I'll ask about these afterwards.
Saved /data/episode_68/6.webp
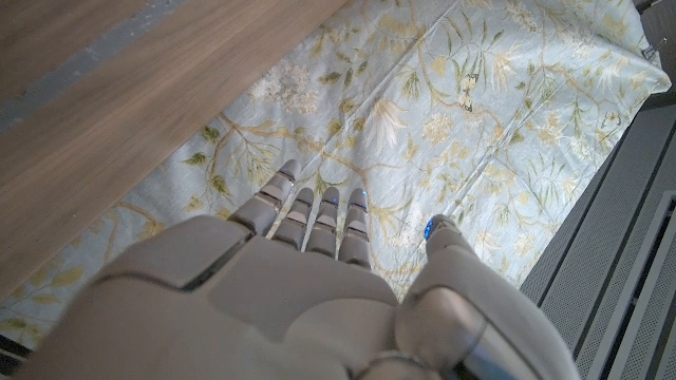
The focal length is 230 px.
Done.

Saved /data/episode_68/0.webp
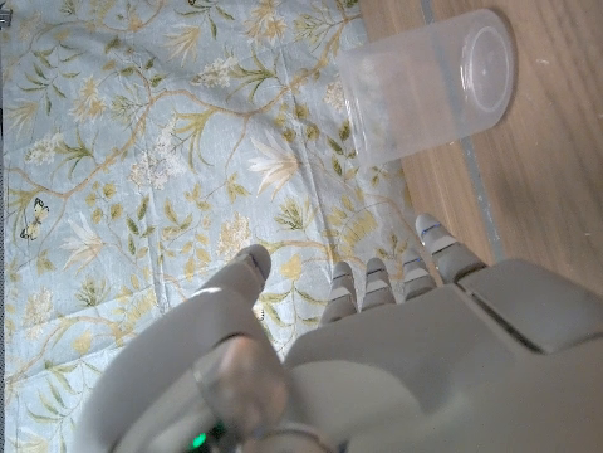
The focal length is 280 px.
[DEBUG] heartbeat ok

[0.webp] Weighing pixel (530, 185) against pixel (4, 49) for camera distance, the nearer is pixel (530, 185).
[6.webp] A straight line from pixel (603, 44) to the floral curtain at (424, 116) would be 65.9 centimetres long.
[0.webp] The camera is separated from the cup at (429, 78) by 16.3 centimetres.
